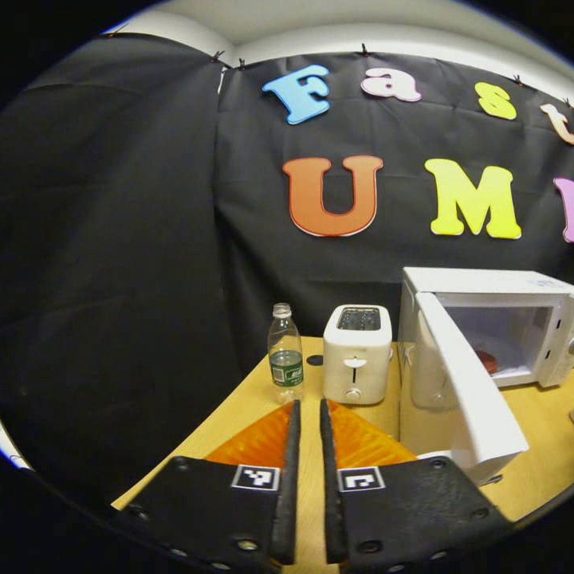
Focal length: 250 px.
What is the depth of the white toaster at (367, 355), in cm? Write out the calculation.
True span ≈ 11.4 cm
Edges: (324, 355), (392, 355)
Apparent span = 392 - 324 = 68 px
Depth = focal length * true span / apparent span = 250 * 11.4 / 68 = 41.9 cm
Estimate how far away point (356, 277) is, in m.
0.733
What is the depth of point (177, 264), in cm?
63.0
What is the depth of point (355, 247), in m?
0.726
